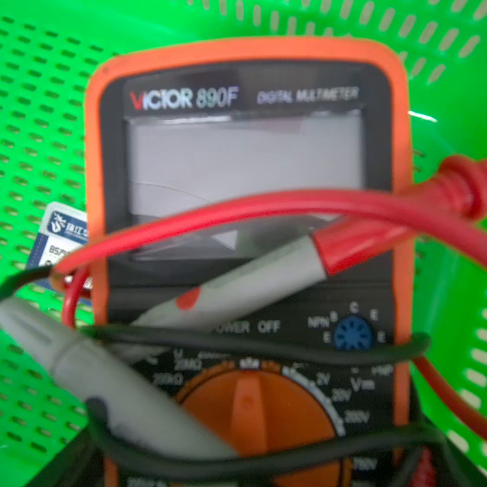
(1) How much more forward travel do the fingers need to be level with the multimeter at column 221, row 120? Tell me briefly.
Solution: The multimeter at column 221, row 120 is 0.02 meters ahead.
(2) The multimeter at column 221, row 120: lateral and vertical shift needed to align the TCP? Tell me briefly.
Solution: Shift 0.01 meters to the left and 0.08 meters up.
